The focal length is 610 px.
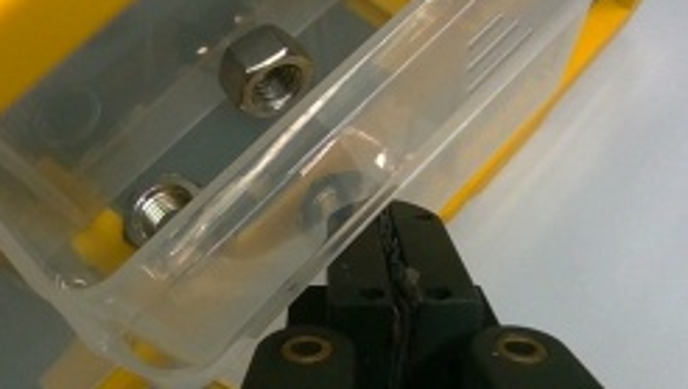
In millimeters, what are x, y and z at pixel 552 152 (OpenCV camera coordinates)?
(98, -19, 291)

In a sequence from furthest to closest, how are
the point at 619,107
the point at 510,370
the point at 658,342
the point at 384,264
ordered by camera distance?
the point at 619,107 > the point at 658,342 > the point at 384,264 > the point at 510,370

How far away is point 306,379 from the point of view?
0.224 ft

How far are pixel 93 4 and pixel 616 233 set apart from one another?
9.95 inches

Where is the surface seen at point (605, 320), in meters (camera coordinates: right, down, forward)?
(0.110, 0.053, 0.256)

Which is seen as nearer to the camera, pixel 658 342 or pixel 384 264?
pixel 384 264

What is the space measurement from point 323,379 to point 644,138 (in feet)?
0.882

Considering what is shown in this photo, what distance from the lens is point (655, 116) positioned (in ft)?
0.972

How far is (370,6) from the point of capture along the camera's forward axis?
18.8 cm

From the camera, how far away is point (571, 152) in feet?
0.953

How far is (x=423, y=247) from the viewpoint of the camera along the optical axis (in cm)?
9.8

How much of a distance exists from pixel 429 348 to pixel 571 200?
220 millimetres

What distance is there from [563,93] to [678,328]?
0.117m

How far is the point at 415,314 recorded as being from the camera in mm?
81

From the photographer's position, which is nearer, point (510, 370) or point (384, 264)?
point (510, 370)

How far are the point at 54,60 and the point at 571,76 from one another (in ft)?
0.842

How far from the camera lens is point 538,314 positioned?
259 mm

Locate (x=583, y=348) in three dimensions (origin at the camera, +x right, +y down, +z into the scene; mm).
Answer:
(99, 64, 252)

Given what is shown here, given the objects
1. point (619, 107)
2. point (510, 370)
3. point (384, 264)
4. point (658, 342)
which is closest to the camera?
point (510, 370)

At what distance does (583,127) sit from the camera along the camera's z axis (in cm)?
29.6

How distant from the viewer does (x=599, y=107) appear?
30.0 cm

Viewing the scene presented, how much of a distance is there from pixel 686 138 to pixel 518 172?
3.13 inches
